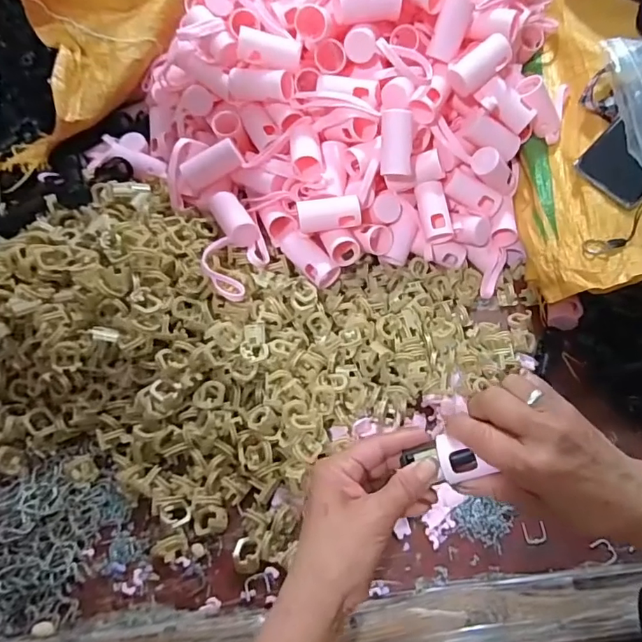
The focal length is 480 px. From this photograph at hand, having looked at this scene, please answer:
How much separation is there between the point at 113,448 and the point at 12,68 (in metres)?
0.505

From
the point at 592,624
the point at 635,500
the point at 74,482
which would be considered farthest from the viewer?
the point at 74,482

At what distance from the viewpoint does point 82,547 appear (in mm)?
449

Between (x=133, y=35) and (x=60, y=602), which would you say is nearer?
(x=60, y=602)

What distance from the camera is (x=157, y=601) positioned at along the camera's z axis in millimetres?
422

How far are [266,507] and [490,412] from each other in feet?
0.780

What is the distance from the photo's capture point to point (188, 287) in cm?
49.9

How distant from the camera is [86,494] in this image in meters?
0.470

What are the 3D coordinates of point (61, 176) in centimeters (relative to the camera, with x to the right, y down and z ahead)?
(-28.7, -16.7, 59.9)

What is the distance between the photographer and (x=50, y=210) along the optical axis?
545mm

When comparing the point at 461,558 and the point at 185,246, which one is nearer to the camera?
the point at 461,558

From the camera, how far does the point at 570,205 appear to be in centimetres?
46.9

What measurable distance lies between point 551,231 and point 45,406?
1.693 ft

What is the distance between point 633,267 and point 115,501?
507mm

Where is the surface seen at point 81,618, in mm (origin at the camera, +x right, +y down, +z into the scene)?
(-179, 228, 422)

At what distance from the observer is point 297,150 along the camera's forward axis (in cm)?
48.7

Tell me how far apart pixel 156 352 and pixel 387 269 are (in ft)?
0.831

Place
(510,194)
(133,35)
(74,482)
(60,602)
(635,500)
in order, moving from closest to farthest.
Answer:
(635,500), (60,602), (74,482), (510,194), (133,35)

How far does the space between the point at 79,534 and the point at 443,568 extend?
30.6 cm

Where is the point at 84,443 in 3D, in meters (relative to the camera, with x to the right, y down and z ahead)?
(-0.210, 0.111, 0.493)

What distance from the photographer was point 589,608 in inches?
13.96

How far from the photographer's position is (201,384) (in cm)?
48.2

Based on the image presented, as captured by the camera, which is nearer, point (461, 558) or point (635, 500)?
point (635, 500)
